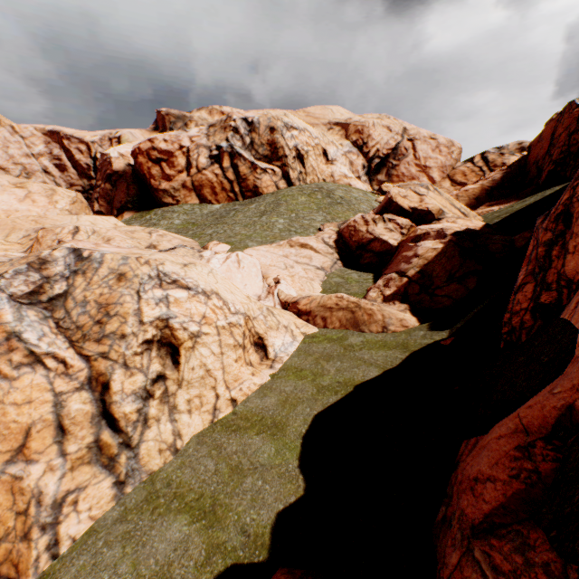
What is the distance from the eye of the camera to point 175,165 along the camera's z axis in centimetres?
4778

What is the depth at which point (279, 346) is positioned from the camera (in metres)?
14.3

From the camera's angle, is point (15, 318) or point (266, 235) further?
point (266, 235)

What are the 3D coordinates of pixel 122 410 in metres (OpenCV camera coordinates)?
(-5.15, 3.73, 8.94)

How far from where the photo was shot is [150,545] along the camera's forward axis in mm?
7297

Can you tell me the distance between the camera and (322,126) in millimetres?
65938

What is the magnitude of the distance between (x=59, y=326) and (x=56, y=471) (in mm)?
4528

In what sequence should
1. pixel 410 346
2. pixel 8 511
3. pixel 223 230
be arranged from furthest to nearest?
1. pixel 223 230
2. pixel 410 346
3. pixel 8 511

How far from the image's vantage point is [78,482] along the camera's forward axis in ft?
26.9

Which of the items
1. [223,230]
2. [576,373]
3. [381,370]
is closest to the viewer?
[576,373]

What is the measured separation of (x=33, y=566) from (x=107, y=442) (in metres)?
2.85

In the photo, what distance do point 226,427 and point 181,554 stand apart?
384 cm

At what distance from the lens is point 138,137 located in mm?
61656

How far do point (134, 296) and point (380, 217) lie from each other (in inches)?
836

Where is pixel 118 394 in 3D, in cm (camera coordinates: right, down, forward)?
(-529, 327, 898)

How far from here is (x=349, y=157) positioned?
2437 inches

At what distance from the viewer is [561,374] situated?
16.8 ft

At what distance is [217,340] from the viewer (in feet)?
37.9

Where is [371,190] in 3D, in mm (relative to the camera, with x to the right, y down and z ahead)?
(17738, -21462, 62719)

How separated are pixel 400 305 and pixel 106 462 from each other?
1504cm

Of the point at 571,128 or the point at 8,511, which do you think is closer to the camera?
the point at 8,511

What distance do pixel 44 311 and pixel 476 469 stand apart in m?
12.9

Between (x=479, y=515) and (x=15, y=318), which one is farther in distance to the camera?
(x=15, y=318)
